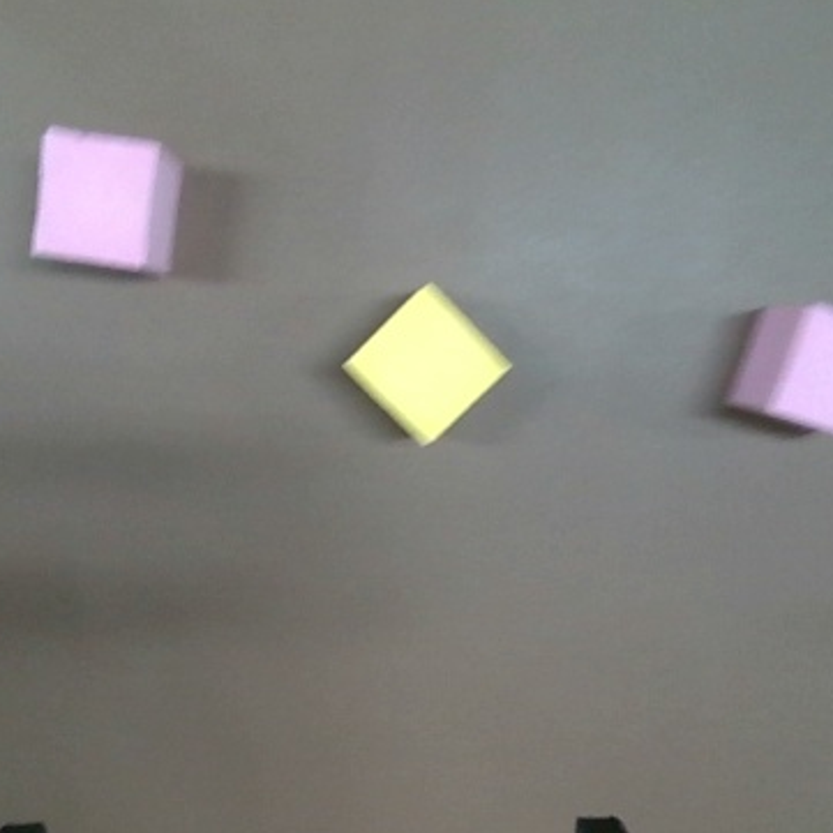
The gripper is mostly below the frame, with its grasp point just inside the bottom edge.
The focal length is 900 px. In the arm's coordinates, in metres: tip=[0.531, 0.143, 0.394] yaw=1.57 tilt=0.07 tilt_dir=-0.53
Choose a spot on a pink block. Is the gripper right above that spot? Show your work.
Pink block: at (109, 190)
Where the gripper would land: (371, 493)
Error right in the image ≈ -0.132 m
Error up in the image ≈ 0.172 m
Image right, in the arm's axes = (cos(yaw), sin(yaw)) = (cos(1.57), sin(1.57)) = (0.001, 1.000)
Image up, in the arm's axes = (-sin(yaw), cos(yaw)) = (-1.000, 0.001)
Move = error right * image right + error up * image up = -0.132 * (0.001, 1.000) + 0.172 * (-1.000, 0.001) = (-0.172, -0.132) m
Target = tip + move = (0.531, 0.143) + (-0.172, -0.132) = (0.359, 0.011) m
Distance to move = sqrt((-0.172)^2 + (-0.132)^2) = 0.217 m
Lined up (within 0.02 m)? 0.217 >= 0.02, so no
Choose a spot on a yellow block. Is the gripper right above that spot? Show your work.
Yellow block: at (428, 363)
Where the gripper would land: (371, 493)
Error right in the image ≈ 0.034 m
Error up in the image ≈ 0.080 m
Image right, in the arm's axes = (cos(yaw), sin(yaw)) = (cos(1.57), sin(1.57)) = (0.001, 1.000)
Image up, in the arm's axes = (-sin(yaw), cos(yaw)) = (-1.000, 0.001)
Move = error right * image right + error up * image up = 0.034 * (0.001, 1.000) + 0.080 * (-1.000, 0.001) = (-0.080, 0.034) m
Target = tip + move = (0.531, 0.143) + (-0.080, 0.034) = (0.451, 0.177) m
Distance to move = sqrt((-0.080)^2 + 0.034^2) = 0.087 m
Lined up (within 0.02 m)? 0.087 >= 0.02, so no
